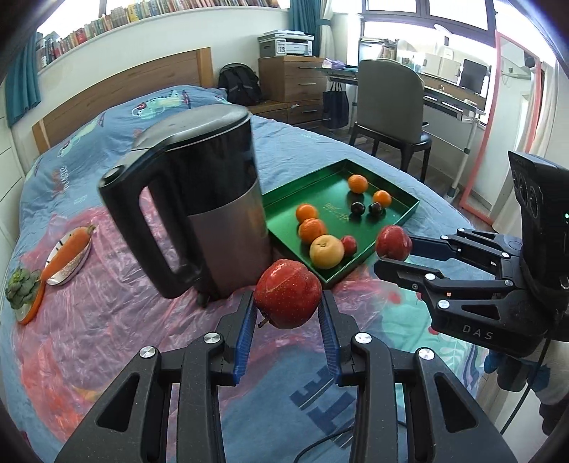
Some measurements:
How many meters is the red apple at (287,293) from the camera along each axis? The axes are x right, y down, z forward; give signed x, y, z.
[0.001, 0.024, 0.100]
